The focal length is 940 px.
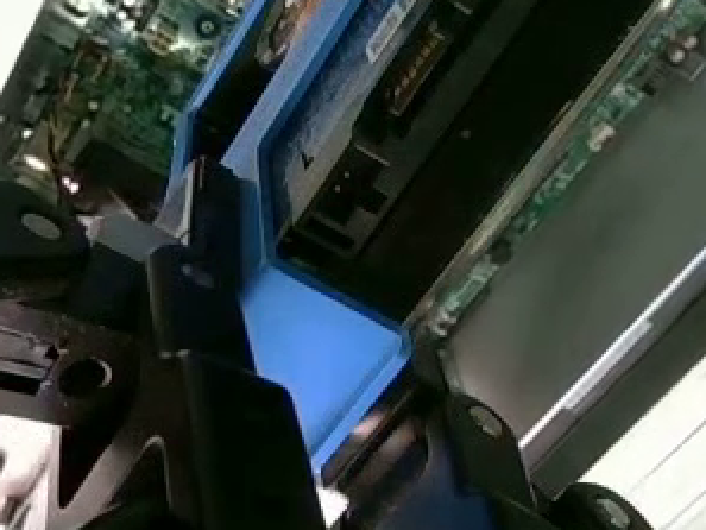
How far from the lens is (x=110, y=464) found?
99 millimetres

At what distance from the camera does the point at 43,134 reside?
1.438 ft

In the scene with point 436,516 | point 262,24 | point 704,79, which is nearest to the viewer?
point 436,516

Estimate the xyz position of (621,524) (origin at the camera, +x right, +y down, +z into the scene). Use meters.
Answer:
(0.035, 0.034, 0.127)

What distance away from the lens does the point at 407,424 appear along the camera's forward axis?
13.4 cm

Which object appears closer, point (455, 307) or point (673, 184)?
point (673, 184)

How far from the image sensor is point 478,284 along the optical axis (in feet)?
1.673

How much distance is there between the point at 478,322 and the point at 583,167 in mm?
93

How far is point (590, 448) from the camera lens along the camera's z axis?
0.368 meters

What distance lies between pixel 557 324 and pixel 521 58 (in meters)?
0.300

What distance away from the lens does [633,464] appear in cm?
60.0

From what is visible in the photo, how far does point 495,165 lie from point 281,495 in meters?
0.068

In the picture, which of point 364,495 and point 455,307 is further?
point 455,307

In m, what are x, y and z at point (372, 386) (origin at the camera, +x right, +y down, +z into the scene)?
(0.003, 0.018, 0.140)

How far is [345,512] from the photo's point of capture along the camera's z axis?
0.131 metres

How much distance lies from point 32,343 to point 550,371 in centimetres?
31.5

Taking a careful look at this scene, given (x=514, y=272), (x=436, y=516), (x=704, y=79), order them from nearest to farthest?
1. (x=436, y=516)
2. (x=704, y=79)
3. (x=514, y=272)

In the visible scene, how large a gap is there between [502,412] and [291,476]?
0.337 meters

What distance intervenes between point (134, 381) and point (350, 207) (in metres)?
0.044

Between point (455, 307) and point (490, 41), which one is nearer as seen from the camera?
point (490, 41)

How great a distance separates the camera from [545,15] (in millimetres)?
129

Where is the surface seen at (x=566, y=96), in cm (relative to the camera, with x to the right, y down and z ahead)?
(2.8, -2.3, 13.3)

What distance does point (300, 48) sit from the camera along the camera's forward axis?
169 millimetres
